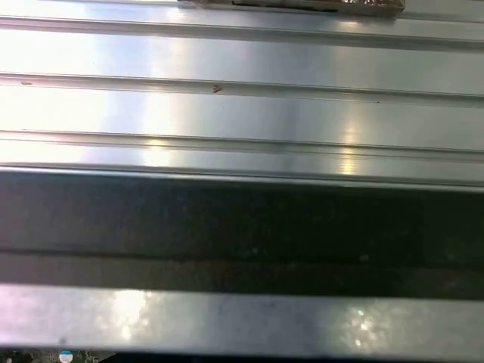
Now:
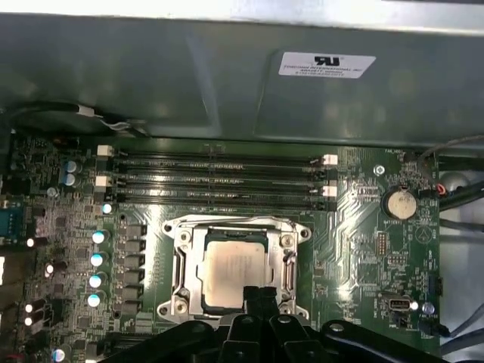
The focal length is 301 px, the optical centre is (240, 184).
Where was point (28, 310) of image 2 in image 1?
out of view
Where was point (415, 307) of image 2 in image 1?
out of view
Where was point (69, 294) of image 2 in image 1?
out of view
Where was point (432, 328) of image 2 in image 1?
out of view
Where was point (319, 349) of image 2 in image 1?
on the gripper
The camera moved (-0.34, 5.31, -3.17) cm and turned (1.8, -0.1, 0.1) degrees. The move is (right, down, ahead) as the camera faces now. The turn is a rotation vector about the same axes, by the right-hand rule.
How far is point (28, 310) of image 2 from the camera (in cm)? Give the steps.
Same point in image 1: out of view, so can't triangulate
Depth ≈ 19.0 cm
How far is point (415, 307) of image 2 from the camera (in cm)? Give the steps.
Same point in image 1: out of view, so can't triangulate
Depth ≈ 19.3 cm
